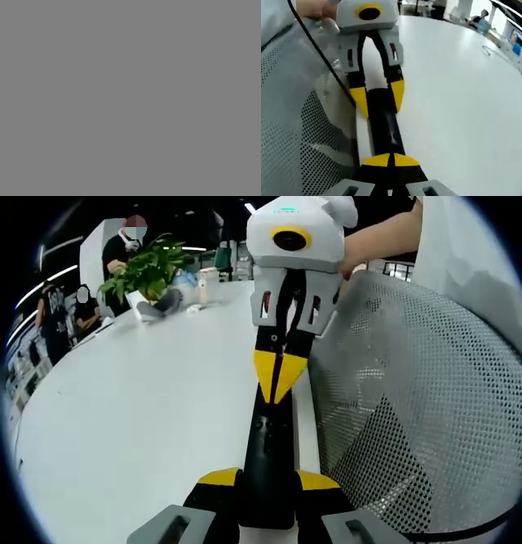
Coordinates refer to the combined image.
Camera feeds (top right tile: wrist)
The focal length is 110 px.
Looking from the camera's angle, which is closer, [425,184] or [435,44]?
[425,184]

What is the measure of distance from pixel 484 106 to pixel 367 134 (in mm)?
252

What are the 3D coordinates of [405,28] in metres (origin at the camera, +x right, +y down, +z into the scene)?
(0.065, -0.312, 0.419)

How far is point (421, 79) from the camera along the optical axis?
8.66 inches

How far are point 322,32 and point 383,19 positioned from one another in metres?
0.158

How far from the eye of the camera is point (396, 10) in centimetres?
9.9

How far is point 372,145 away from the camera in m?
0.141

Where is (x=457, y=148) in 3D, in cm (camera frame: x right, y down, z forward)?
(10.5, 7.9, 13.7)

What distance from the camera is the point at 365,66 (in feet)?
0.782

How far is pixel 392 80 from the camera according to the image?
151 millimetres

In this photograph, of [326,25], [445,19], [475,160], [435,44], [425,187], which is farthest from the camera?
[445,19]

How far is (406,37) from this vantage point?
1.142 feet

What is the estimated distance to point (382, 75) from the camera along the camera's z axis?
222mm

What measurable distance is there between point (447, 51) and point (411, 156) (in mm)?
337

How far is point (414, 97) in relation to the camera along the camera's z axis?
192 mm

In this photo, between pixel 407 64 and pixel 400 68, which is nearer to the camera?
pixel 400 68

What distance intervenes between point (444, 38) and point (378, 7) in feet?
1.404
